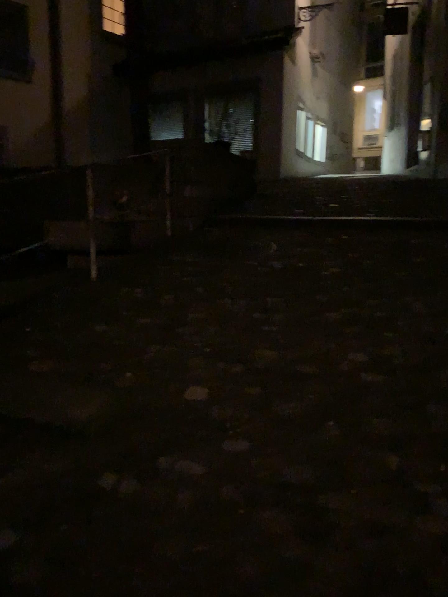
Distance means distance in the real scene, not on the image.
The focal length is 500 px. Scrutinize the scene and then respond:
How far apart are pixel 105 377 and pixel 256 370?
0.69 meters

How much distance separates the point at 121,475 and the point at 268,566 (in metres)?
0.60

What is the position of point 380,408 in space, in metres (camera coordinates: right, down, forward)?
(0.63, 0.47, 2.00)

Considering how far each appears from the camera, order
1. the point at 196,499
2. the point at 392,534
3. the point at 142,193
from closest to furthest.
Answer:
the point at 392,534 < the point at 196,499 < the point at 142,193

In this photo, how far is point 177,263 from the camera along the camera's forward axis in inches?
149

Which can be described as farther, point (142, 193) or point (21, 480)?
point (142, 193)

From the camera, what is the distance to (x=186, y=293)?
3154mm

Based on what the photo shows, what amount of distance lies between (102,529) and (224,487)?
396mm

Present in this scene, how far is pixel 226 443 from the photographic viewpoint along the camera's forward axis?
5.96ft

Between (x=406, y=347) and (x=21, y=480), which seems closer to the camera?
(x=21, y=480)

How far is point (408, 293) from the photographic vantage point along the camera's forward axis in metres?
3.11

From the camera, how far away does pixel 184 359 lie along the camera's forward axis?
238cm

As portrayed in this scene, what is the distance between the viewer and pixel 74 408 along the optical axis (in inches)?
80.0

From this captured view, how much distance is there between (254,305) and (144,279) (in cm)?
88

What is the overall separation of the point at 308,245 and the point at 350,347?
6.01 ft

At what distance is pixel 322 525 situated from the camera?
146 centimetres

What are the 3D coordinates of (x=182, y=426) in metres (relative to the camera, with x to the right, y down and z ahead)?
(-0.16, 0.52, 1.91)

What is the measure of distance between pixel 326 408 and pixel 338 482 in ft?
1.35

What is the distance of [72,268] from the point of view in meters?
4.11

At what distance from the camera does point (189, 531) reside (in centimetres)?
143

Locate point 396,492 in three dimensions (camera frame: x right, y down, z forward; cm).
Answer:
(56, 64, 159)

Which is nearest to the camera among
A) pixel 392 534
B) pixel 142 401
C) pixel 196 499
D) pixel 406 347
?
pixel 392 534
